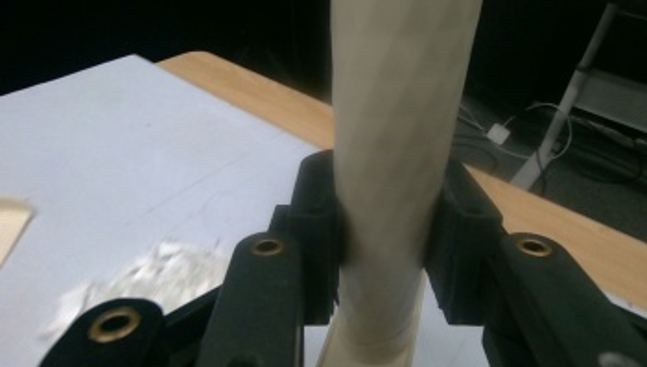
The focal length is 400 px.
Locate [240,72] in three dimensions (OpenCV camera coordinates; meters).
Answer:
(-0.112, -0.152, 0.551)

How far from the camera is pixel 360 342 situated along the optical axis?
0.390 feet

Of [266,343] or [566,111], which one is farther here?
[566,111]

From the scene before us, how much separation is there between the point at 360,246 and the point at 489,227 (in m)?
0.03

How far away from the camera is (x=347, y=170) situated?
0.259 ft

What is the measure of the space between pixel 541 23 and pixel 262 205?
1.49 meters

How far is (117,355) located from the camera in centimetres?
5.4

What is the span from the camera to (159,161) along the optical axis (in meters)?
0.37

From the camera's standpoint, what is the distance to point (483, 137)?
65.00 inches

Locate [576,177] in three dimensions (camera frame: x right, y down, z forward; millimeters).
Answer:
(960, -21, 1463)

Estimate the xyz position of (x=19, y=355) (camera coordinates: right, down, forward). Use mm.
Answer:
(-168, 95, 233)

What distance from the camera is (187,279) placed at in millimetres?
273

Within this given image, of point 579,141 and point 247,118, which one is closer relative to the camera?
point 247,118

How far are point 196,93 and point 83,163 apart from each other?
0.492 feet

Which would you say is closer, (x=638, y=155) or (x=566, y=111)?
(x=566, y=111)

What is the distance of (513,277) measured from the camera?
0.209 ft

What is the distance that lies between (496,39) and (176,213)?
1.64 metres

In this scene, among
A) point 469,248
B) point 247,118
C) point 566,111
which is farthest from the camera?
point 566,111

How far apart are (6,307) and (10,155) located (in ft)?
0.57

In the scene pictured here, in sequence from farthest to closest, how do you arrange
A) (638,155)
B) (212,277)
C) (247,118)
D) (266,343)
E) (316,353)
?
(638,155), (247,118), (212,277), (316,353), (266,343)

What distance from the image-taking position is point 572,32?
4.284ft

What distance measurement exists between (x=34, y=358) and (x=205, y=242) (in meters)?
0.11

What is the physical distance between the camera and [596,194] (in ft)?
4.57
